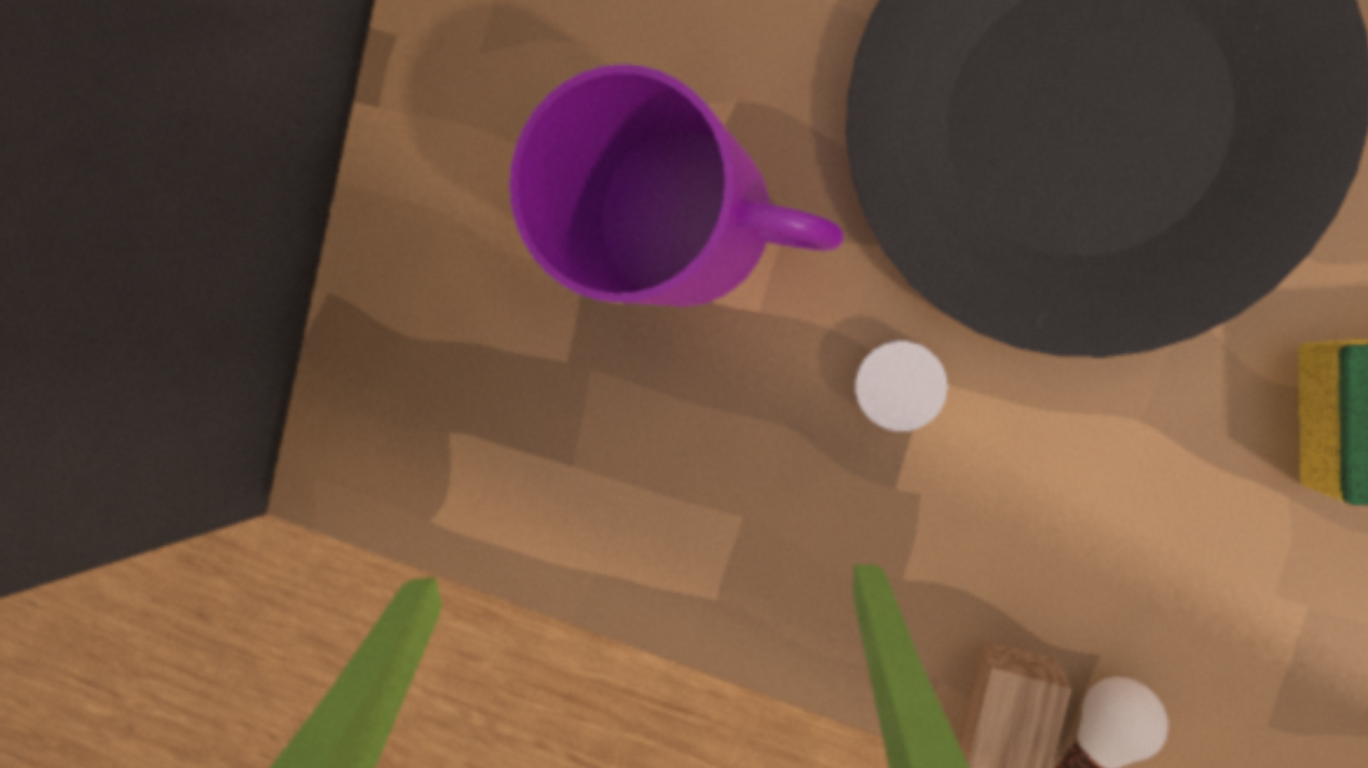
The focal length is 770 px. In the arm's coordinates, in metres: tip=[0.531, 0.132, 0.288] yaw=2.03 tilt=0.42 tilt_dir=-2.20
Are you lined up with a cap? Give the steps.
Cap: at (900, 385)
Spot straight below the gripper: (822, 388)
Error right in the picture ~ 0.034 m
Error up in the picture ~ 0.003 m
Picture right, in the arm's axes = (cos(yaw), sin(yaw)) = (cos(2.03), sin(2.03)) = (-0.443, 0.896)
Picture up, in the arm's axes = (-sin(yaw), cos(yaw)) = (-0.896, -0.443)
Move = error right * picture right + error up * picture up = 0.034 * (-0.443, 0.896) + 0.003 * (-0.896, -0.443) = (-0.018, 0.029) m
New position = tip + move = (0.531, 0.132) + (-0.018, 0.029) = (0.513, 0.161) m
Distance to move = sqrt((-0.018)**2 + 0.029**2) = 0.034 m
Lined up (within 0.02 m)? 0.034 >= 0.02, so no
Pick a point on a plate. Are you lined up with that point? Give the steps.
Plate: at (1109, 104)
Spot straight below the gripper: (822, 388)
Error right in the picture ~ 0.119 m
Error up in the picture ~ 0.117 m
Picture right, in the arm's axes = (cos(yaw), sin(yaw)) = (cos(2.03), sin(2.03)) = (-0.443, 0.896)
Picture up, in the arm's axes = (-sin(yaw), cos(yaw)) = (-0.896, -0.443)
Move = error right * picture right + error up * picture up = 0.119 * (-0.443, 0.896) + 0.117 * (-0.896, -0.443) = (-0.158, 0.055) m
New position = tip + move = (0.531, 0.132) + (-0.158, 0.055) = (0.373, 0.187) m
Distance to move = sqrt((-0.158)**2 + 0.055**2) = 0.167 m
Lined up (within 0.02 m)? 0.167 >= 0.02, so no
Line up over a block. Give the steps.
Block: at (1013, 722)
Spot straight below the gripper: (822, 388)
Error right in the picture ~ 0.079 m
Error up in the picture ~ -0.136 m
Picture right, in the arm's axes = (cos(yaw), sin(yaw)) = (cos(2.03), sin(2.03)) = (-0.443, 0.896)
Picture up, in the arm's axes = (-sin(yaw), cos(yaw)) = (-0.896, -0.443)
Move = error right * picture right + error up * picture up = 0.079 * (-0.443, 0.896) + (-0.136) * (-0.896, -0.443) = (0.087, 0.131) m
New position = tip + move = (0.531, 0.132) + (0.087, 0.131) = (0.618, 0.263) m
Distance to move = sqrt(0.087**2 + 0.131**2) = 0.157 m
Lined up to begin with (within 0.02 m)? 0.157 >= 0.02, so no
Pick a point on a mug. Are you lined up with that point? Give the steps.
Mug: at (645, 193)
Spot straight below the gripper: (822, 388)
Error right in the picture ~ -0.080 m
Error up in the picture ~ 0.091 m
Picture right, in the arm's axes = (cos(yaw), sin(yaw)) = (cos(2.03), sin(2.03)) = (-0.443, 0.896)
Picture up, in the arm's axes = (-sin(yaw), cos(yaw)) = (-0.896, -0.443)
Move = error right * picture right + error up * picture up = -0.080 * (-0.443, 0.896) + 0.091 * (-0.896, -0.443) = (-0.046, -0.112) m
New position = tip + move = (0.531, 0.132) + (-0.046, -0.112) = (0.485, 0.020) m
Distance to move = sqrt((-0.046)**2 + (-0.112)**2) = 0.121 m
Lined up (within 0.02 m)? 0.121 >= 0.02, so no
